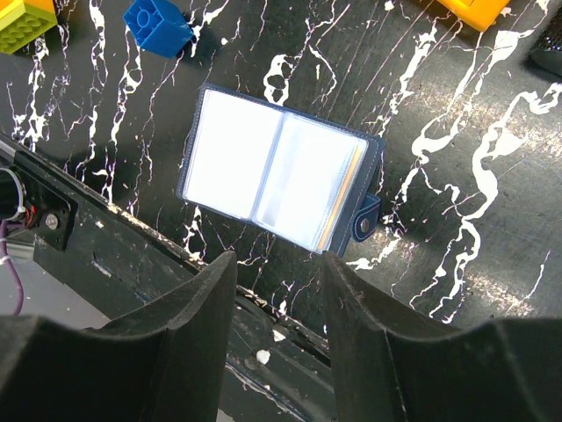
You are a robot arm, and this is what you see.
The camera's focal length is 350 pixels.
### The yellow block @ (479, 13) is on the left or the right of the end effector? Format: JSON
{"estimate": "right"}

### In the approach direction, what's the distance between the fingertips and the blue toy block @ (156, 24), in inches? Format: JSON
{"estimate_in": 8.5}

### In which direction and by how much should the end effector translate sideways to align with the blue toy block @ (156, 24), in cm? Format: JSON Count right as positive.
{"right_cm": -10.1}

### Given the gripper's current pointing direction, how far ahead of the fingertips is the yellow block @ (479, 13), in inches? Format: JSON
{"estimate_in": 5.0}

